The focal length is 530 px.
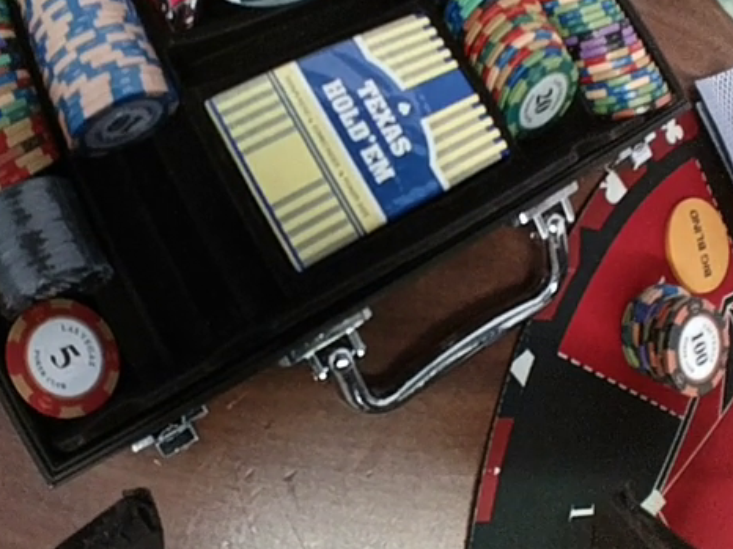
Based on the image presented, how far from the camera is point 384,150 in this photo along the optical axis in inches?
6.96

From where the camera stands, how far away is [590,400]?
212mm

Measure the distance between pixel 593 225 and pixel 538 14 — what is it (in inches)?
3.71

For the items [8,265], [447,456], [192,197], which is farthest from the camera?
[447,456]

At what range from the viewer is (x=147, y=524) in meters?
0.090

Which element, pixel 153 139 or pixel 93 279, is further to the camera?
pixel 153 139

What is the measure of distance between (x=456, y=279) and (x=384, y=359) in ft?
0.138

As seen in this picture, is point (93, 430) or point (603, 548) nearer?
point (603, 548)

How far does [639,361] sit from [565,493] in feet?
0.214

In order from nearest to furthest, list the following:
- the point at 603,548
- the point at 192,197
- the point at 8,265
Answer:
the point at 603,548, the point at 8,265, the point at 192,197

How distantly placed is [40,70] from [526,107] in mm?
177

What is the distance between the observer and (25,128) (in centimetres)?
13.9

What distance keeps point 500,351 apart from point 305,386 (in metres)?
0.078

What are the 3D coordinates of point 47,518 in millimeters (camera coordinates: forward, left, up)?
(160, 119, -92)

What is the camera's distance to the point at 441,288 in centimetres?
20.2

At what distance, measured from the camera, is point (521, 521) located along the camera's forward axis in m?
0.199

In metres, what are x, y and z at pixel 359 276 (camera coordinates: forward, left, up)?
(0.158, 0.002, 0.000)

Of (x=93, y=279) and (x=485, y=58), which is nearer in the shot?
(x=93, y=279)

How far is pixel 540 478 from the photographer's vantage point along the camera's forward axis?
20.2 centimetres

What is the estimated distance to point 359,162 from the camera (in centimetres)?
17.4

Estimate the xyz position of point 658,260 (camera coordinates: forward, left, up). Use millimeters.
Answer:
(228, -140, 6)

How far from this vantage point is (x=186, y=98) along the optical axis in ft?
0.536

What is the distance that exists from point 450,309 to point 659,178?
0.432ft
